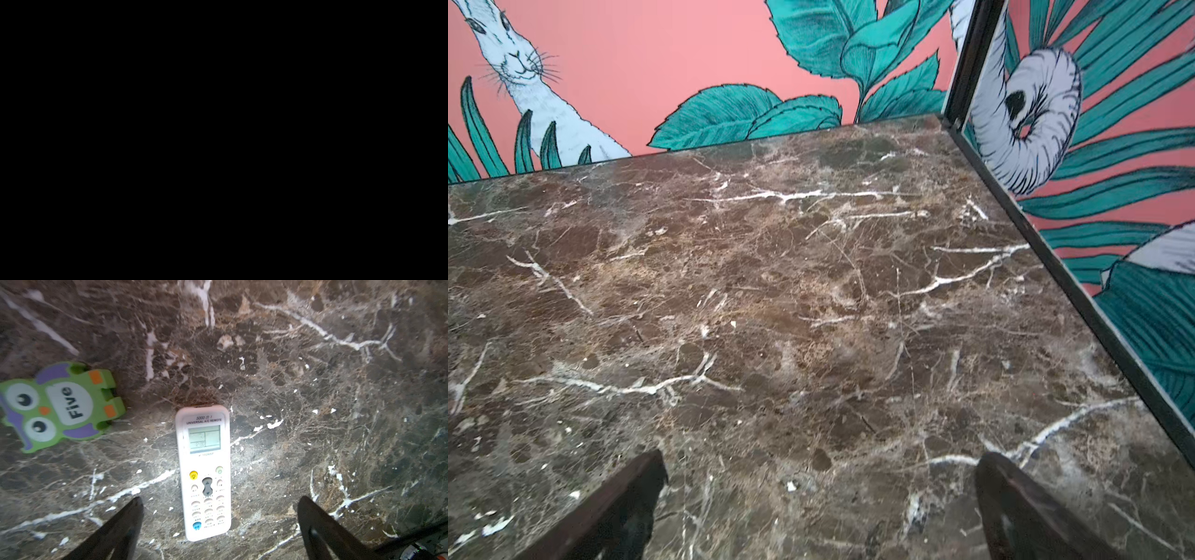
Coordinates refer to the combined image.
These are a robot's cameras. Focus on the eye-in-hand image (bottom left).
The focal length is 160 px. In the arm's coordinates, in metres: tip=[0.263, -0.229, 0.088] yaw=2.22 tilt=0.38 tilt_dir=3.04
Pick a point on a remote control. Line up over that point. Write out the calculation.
Remote control: pixel (204, 473)
Where the gripper would land: (201, 460)
Gap right in the picture ≈ 0.004 m
Gap up in the picture ≈ -0.015 m
Picture right, in the arm's axes = (cos(yaw), sin(yaw)) = (cos(2.22), sin(2.22)) = (-0.605, 0.797)
Picture up, in the arm's axes = (-sin(yaw), cos(yaw)) = (-0.797, -0.605)
Move = gap right * picture right + gap up * picture up = 0.004 * (-0.605, 0.797) + (-0.015) * (-0.797, -0.605) = (0.010, 0.012) m
Target = tip + move = (0.263, -0.229) + (0.010, 0.012) = (0.273, -0.217) m
Length of the move = sqrt(0.010^2 + 0.012^2) = 0.016 m
Already lined up (within 0.02 m)? 0.016 < 0.02, so yes
